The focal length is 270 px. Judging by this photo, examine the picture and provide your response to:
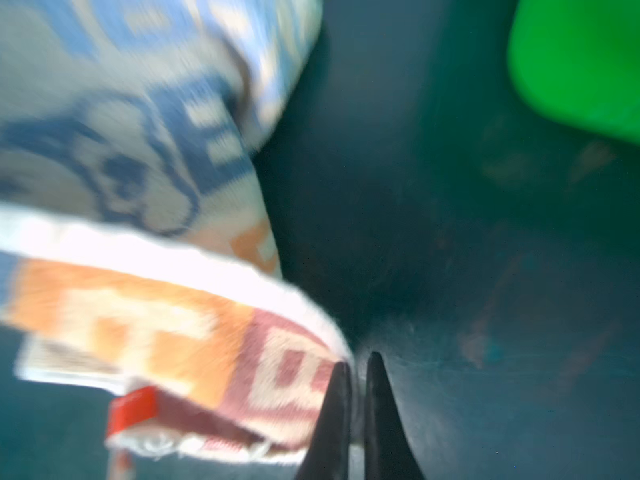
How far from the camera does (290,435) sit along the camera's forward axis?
4.39 inches

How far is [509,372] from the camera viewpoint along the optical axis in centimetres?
13.5

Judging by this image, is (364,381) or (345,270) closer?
(364,381)

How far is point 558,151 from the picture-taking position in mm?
127

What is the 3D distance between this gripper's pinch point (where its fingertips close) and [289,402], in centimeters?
2.7

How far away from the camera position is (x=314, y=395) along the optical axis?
0.109 m

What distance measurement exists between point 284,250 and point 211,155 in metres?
0.062

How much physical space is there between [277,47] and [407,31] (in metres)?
0.075

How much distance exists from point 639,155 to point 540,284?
78 mm

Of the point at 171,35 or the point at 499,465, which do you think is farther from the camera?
the point at 499,465

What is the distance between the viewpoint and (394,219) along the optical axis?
146mm

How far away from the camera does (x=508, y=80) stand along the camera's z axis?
13.1 cm

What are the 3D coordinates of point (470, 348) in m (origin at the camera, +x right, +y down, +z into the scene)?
(0.080, 0.053, 0.139)

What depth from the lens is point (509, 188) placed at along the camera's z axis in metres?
0.133

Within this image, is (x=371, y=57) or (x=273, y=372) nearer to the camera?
(x=273, y=372)

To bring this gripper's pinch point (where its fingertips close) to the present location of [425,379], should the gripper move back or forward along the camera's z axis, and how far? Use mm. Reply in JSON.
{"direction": "forward", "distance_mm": 47}

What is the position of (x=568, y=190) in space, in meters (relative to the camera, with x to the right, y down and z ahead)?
(0.129, -0.024, 0.127)

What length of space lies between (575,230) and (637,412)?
87 mm

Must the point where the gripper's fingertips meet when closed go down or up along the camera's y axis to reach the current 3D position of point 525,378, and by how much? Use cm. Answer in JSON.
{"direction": "down", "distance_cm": 2.2}

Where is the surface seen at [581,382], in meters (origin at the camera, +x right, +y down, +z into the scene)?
(0.132, 0.067, 0.128)

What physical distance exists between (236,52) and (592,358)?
8.79 inches

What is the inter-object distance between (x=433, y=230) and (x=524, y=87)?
83 millimetres

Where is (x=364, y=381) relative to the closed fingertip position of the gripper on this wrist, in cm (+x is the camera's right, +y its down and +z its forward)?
(1.0, 0.7, 1.0)

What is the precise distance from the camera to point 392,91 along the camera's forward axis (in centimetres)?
14.4

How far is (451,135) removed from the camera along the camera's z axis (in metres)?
0.138
